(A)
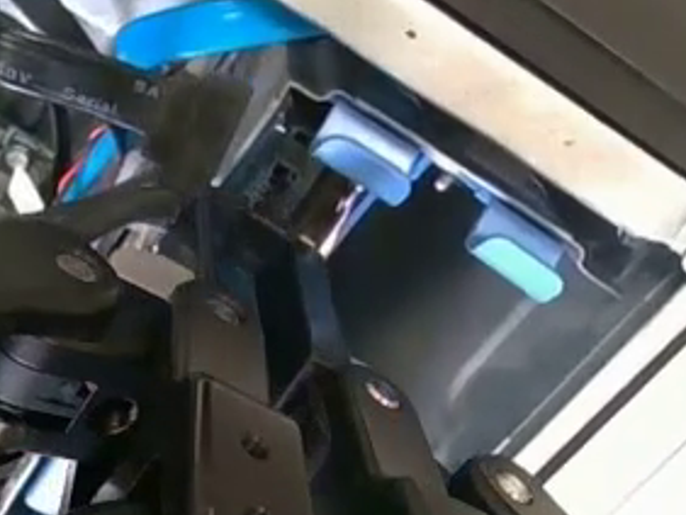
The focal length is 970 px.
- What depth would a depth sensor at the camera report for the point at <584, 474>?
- Looks like 38.0 cm.
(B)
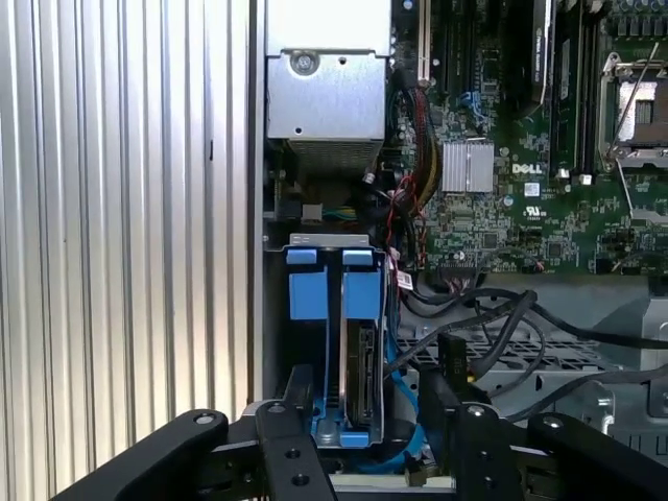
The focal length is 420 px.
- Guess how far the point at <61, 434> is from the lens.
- It's roughly 39.0 cm from the lens.
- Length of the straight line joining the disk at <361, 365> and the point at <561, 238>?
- Close to 23.9 cm.
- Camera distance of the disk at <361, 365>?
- It's 23.8 cm away.
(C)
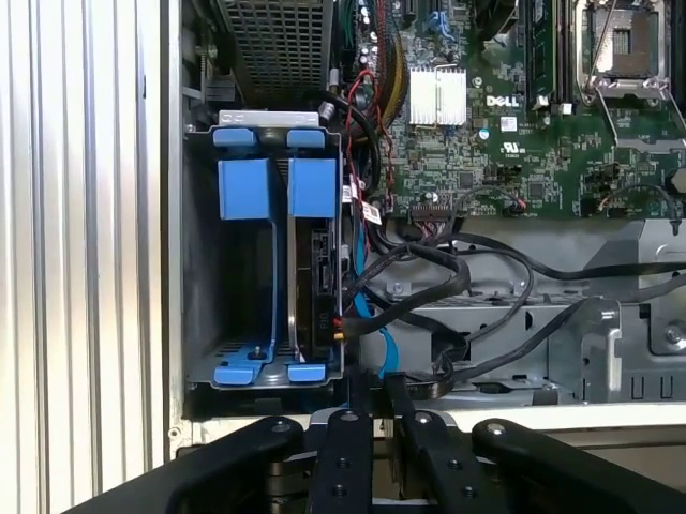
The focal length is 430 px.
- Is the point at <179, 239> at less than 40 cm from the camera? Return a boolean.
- true
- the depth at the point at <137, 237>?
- The depth is 33.3 cm.
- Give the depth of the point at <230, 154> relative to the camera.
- Looks like 18.8 cm.
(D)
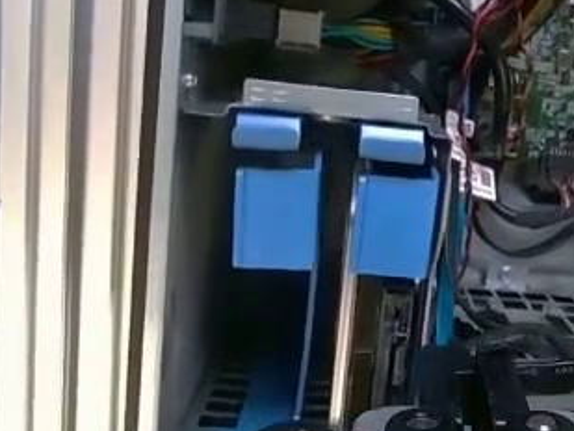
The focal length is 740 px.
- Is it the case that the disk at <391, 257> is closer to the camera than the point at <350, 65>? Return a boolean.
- true
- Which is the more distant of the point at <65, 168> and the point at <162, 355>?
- The point at <65, 168> is further away.
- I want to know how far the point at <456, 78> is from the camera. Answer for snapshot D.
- About 26.5 cm from the camera.
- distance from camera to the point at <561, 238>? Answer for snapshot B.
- 36.5 cm or so.
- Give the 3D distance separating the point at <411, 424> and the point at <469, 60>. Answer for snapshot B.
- Close to 29.9 cm.
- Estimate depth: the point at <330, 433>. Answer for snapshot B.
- Roughly 24.2 cm.
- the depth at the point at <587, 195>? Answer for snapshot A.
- About 14.5 cm from the camera.
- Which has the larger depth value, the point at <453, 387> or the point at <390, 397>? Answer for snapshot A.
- It would be the point at <453, 387>.
